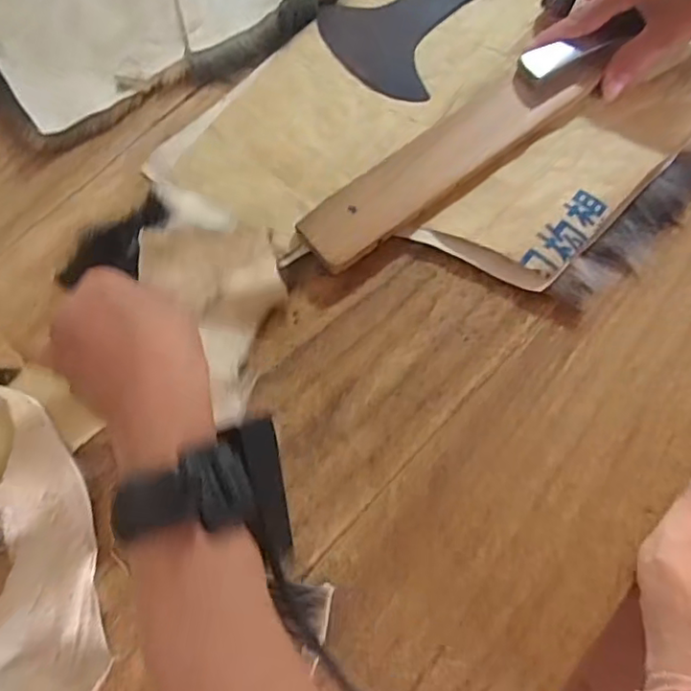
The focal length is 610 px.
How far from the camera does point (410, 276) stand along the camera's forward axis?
1.298 ft

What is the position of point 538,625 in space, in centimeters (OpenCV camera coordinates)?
(10.0, 14.6, 32.7)

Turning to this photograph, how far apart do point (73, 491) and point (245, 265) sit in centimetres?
16.8

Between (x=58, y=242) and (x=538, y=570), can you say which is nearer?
(x=538, y=570)

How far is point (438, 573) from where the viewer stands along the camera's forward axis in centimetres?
33.6

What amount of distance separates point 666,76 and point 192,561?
451mm

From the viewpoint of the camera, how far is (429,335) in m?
0.385

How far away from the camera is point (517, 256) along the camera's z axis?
0.382 m

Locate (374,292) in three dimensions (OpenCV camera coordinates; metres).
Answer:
(0.018, -0.034, 0.393)

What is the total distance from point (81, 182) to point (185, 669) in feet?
1.157

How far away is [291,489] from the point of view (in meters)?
0.354

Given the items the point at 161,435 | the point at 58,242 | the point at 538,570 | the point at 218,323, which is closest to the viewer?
the point at 161,435

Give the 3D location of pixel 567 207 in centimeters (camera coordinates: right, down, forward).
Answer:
(14.1, -8.8, 39.0)

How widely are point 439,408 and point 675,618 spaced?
0.495 ft

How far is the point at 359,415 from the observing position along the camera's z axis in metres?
0.366

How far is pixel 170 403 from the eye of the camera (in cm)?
24.9

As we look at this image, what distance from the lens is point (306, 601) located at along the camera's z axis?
32.9 centimetres

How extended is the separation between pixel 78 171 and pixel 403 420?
30.1 cm

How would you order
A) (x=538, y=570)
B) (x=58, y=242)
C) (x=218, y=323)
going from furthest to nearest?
(x=58, y=242) → (x=218, y=323) → (x=538, y=570)

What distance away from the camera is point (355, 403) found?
0.369m

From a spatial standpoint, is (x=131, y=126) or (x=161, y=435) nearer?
(x=161, y=435)

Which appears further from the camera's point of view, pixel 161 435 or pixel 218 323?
pixel 218 323

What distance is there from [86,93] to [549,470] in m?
0.418
